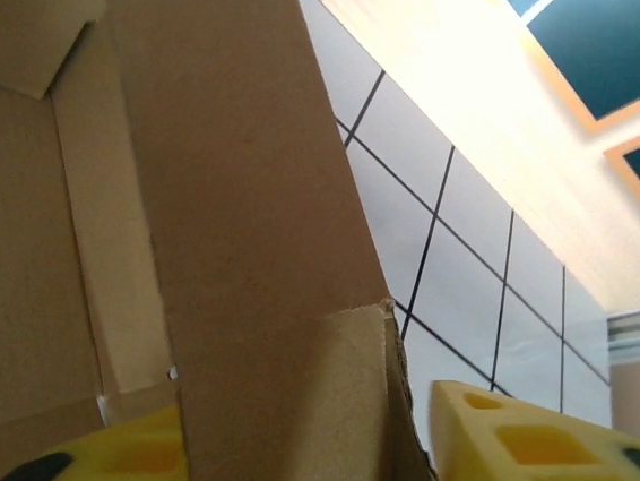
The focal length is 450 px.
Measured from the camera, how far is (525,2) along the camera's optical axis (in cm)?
32.3

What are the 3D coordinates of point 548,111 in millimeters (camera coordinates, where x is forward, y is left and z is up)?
(375, -196, 110)

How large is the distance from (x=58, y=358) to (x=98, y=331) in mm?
17

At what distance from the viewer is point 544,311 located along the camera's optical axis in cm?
43.4

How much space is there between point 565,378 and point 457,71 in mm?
303

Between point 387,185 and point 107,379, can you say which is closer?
point 107,379

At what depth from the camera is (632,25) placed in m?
0.31

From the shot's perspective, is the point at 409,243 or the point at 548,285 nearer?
the point at 409,243

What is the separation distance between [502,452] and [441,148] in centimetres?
38.1

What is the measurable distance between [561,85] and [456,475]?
372 mm

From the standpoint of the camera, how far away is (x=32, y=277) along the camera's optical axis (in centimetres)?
18.4

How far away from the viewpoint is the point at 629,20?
1.012ft

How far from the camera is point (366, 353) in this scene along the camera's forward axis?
0.06m

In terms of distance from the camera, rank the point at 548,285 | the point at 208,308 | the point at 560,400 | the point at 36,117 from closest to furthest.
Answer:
the point at 208,308 < the point at 36,117 < the point at 560,400 < the point at 548,285

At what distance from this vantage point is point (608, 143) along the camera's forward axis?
1.238 feet

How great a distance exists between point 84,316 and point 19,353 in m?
0.03

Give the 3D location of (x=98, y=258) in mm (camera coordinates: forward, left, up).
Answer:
(189, 93, -8)

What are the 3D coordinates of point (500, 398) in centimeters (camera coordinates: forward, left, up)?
(7.8, -3.2, -2.8)

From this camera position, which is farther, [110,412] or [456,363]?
[456,363]

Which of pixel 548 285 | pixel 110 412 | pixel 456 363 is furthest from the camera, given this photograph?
pixel 548 285

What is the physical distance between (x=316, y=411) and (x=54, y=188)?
0.619 feet

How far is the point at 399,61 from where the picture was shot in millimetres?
391

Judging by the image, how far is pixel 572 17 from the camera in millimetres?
320
